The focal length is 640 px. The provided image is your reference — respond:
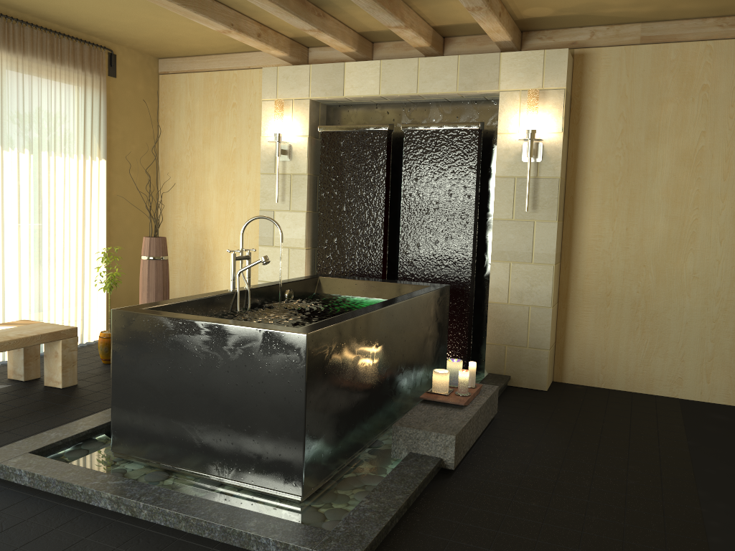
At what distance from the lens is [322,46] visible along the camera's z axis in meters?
5.49

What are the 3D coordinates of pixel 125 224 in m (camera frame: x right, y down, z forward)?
(-2.26, -0.38, 5.94)

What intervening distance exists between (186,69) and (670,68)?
13.8 feet

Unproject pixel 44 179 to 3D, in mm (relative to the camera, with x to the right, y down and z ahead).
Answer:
(-2574, -693, 5077)

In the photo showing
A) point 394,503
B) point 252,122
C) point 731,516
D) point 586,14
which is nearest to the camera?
point 394,503

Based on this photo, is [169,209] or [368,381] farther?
[169,209]

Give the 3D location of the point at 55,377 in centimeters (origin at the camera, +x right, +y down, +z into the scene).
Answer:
(-209, 75, 426)

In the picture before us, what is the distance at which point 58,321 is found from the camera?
17.3ft

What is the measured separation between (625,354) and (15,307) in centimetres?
463

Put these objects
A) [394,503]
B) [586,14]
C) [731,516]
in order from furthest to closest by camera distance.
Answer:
1. [586,14]
2. [731,516]
3. [394,503]

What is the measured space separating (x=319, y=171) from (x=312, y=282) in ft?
3.88

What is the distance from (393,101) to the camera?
17.0ft

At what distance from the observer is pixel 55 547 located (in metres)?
2.33

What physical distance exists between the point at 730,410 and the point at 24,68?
5679mm

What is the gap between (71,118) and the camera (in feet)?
17.2

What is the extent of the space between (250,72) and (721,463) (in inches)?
186

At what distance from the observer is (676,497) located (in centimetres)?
293

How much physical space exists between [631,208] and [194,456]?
3.44 meters

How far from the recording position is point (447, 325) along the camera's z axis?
459 centimetres

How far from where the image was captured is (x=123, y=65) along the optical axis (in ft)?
19.0

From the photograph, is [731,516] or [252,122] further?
[252,122]

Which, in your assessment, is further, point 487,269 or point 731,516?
point 487,269

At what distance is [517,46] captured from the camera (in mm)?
4729
